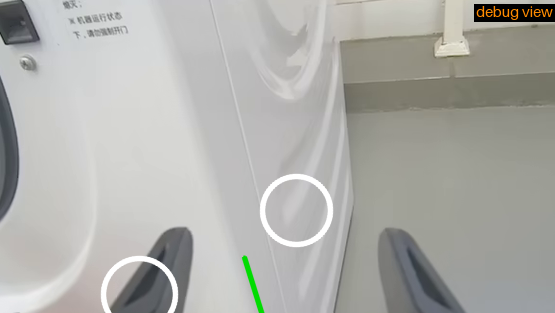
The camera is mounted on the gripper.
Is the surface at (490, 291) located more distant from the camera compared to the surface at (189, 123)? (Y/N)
Y

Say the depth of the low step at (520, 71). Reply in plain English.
The depth is 86.4 cm.

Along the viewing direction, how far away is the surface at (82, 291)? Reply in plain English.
33.1 cm, roughly.

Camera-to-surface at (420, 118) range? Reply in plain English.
Approximately 94.8 cm.

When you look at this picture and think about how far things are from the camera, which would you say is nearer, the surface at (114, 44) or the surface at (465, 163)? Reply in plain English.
The surface at (114, 44) is closer.

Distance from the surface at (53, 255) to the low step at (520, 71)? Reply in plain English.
Estimated: 83.5 cm.

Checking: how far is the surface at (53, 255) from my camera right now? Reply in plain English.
I'd estimate 34.4 cm.

